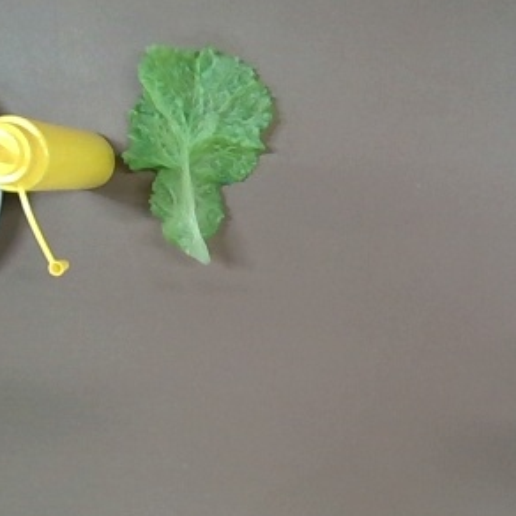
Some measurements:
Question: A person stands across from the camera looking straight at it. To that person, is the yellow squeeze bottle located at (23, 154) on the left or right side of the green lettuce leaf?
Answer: Right

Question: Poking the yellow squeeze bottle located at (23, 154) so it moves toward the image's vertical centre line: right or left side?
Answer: Left

